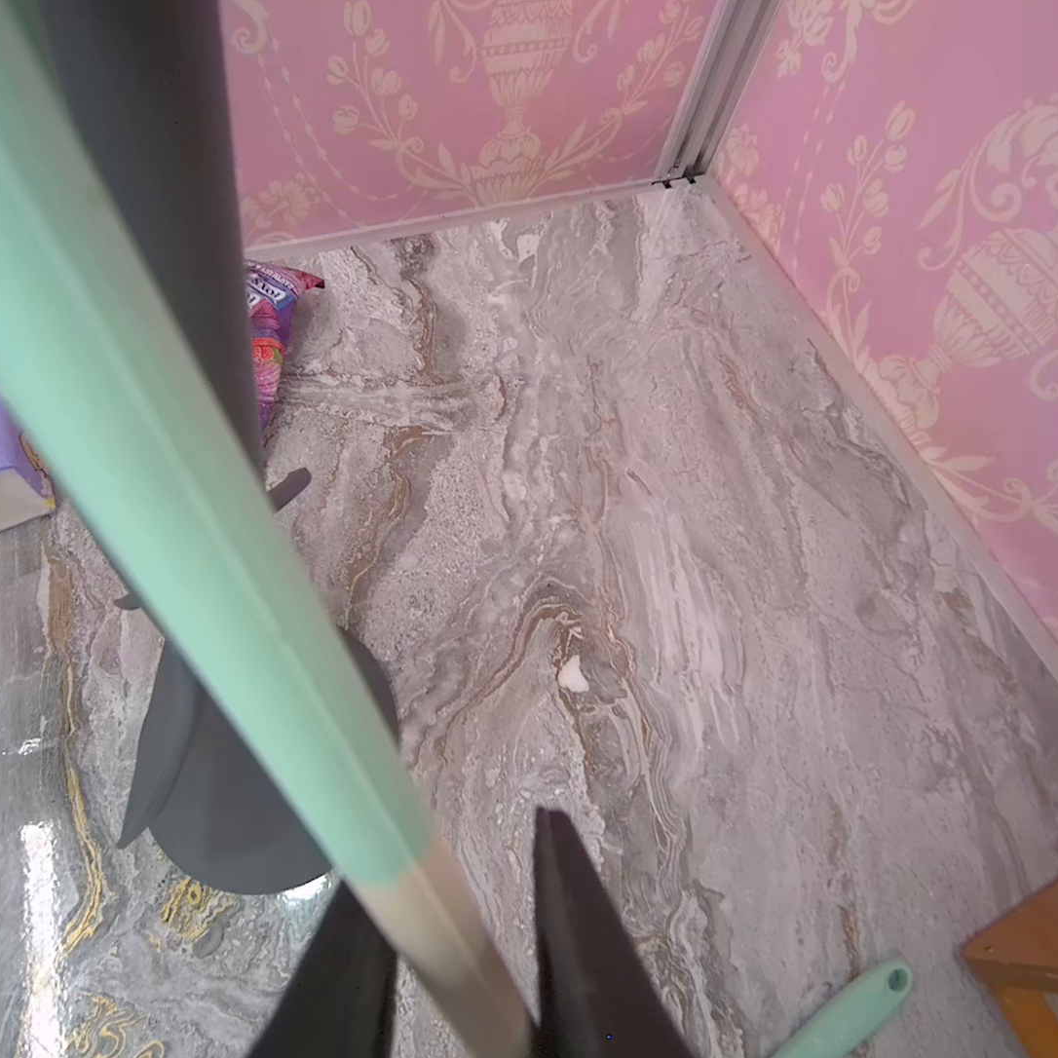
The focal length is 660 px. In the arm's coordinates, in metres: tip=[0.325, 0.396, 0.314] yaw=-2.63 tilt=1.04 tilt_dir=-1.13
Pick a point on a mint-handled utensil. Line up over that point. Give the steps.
Mint-handled utensil: pixel (853, 1015)
Spot straight below the gripper: (395, 911)
Gap right in the picture ≈ 0.234 m
Gap up in the picture ≈ -0.039 m
Picture right, in the arm's axes = (cos(yaw), sin(yaw)) = (cos(-2.63), sin(-2.63)) = (-0.872, -0.490)
Picture up, in the arm's axes = (-sin(yaw), cos(yaw)) = (0.490, -0.872)
Move = gap right × picture right + gap up × picture up = 0.234 × (-0.872, -0.490) + (-0.039) × (0.490, -0.872) = (-0.223, -0.081) m
Target = tip + move = (0.325, 0.396) + (-0.223, -0.081) = (0.102, 0.315) m
Distance to move = √((-0.223)² + (-0.081)²) = 0.237 m
Already lined up (within 0.02 m)? 0.237 ≥ 0.02, so no
